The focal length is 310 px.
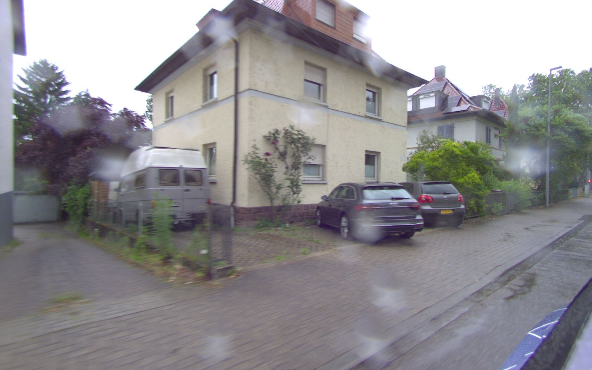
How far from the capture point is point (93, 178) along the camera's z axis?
51.7 ft

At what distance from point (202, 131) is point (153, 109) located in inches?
266

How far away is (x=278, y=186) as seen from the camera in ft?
31.4

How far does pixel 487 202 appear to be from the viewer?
12140mm

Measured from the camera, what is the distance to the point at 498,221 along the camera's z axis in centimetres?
1113

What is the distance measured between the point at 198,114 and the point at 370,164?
7.85 meters

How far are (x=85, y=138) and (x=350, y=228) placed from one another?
65.1 ft

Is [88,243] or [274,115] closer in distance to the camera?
[274,115]

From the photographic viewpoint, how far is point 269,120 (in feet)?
32.9

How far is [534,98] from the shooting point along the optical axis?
4616 cm

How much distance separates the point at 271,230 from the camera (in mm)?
9141

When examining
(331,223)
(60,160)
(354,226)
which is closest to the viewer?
(354,226)

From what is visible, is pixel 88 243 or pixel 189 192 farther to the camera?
pixel 88 243

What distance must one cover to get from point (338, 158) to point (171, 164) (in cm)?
625

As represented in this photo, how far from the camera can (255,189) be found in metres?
9.66

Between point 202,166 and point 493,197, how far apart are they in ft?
38.5

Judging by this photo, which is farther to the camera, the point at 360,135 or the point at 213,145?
the point at 360,135

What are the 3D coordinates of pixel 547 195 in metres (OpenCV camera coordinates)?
(16.97, 0.88, 20.31)

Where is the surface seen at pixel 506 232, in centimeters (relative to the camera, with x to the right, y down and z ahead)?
(634, 144, 906)

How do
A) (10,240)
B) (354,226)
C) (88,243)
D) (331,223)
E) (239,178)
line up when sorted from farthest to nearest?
(10,240) → (88,243) → (239,178) → (331,223) → (354,226)

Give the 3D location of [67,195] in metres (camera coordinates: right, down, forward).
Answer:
(-11.79, 0.73, 16.05)

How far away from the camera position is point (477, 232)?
29.1ft

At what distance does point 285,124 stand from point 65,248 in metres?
7.96
